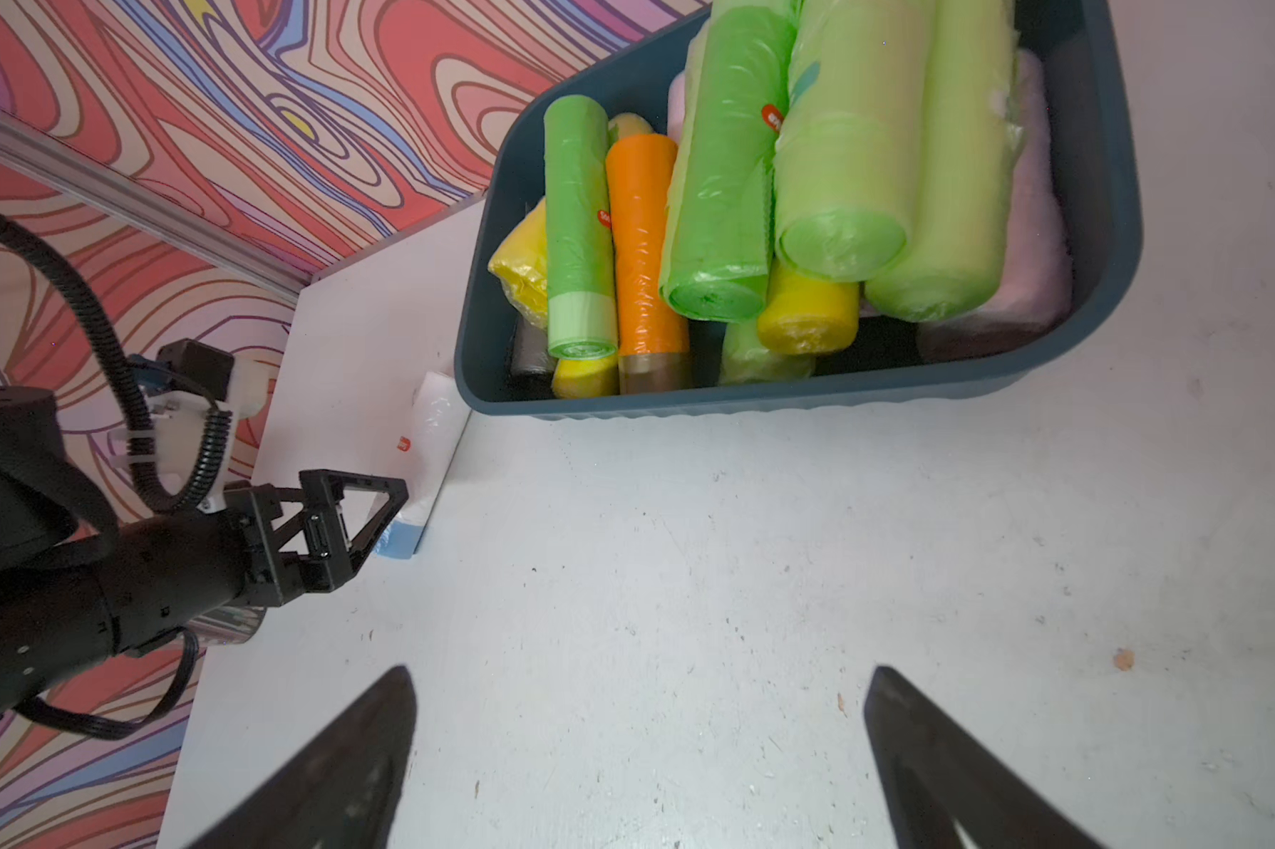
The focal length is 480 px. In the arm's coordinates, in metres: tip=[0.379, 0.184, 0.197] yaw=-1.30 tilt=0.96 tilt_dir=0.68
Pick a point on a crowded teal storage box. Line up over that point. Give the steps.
Crowded teal storage box: pixel (1087, 45)
Spot straight below the gripper: (816, 657)
Gap right in the picture ≈ 0.144 m
Gap up in the picture ≈ 0.213 m
Picture right, in the arm's axes = (cos(yaw), sin(yaw)) = (cos(-1.30), sin(-1.30)) = (0.267, -0.964)
Picture up, in the arm's axes = (-sin(yaw), cos(yaw)) = (0.964, 0.267)
Move = gap right × picture right + gap up × picture up = 0.144 × (0.267, -0.964) + 0.213 × (0.964, 0.267) = (0.244, -0.082) m
New position = tip + move = (0.379, 0.184) + (0.244, -0.082) = (0.623, 0.102) m
Distance to move = √(0.244² + (-0.082)²) = 0.257 m
Lined up before the move (within 0.02 m)? 0.257 ≥ 0.02, so no
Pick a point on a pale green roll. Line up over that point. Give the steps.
Pale green roll: pixel (849, 147)
Spot straight below the gripper: (816, 657)
Gap right in the picture ≈ 0.055 m
Gap up in the picture ≈ 0.162 m
Picture right, in the arm's axes = (cos(yaw), sin(yaw)) = (cos(-1.30), sin(-1.30)) = (0.267, -0.964)
Picture up, in the arm's axes = (-sin(yaw), cos(yaw)) = (0.964, 0.267)
Move = gap right × picture right + gap up × picture up = 0.055 × (0.267, -0.964) + 0.162 × (0.964, 0.267) = (0.171, -0.010) m
New position = tip + move = (0.379, 0.184) + (0.171, -0.010) = (0.550, 0.174) m
Distance to move = √(0.171² + (-0.010)²) = 0.171 m
Lined up before the move (within 0.02 m)? 0.171 ≥ 0.02, so no
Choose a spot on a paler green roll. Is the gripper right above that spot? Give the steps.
Paler green roll: pixel (584, 330)
Spot straight below the gripper: (816, 657)
Gap right in the picture ≈ -0.097 m
Gap up in the picture ≈ 0.163 m
Picture right, in the arm's axes = (cos(yaw), sin(yaw)) = (cos(-1.30), sin(-1.30)) = (0.267, -0.964)
Picture up, in the arm's axes = (-sin(yaw), cos(yaw)) = (0.964, 0.267)
Move = gap right × picture right + gap up × picture up = -0.097 × (0.267, -0.964) + 0.163 × (0.964, 0.267) = (0.131, 0.137) m
New position = tip + move = (0.379, 0.184) + (0.131, 0.137) = (0.510, 0.321) m
Distance to move = √(0.131² + 0.137²) = 0.190 m
Lined up (within 0.02 m)? 0.190 ≥ 0.02, so no
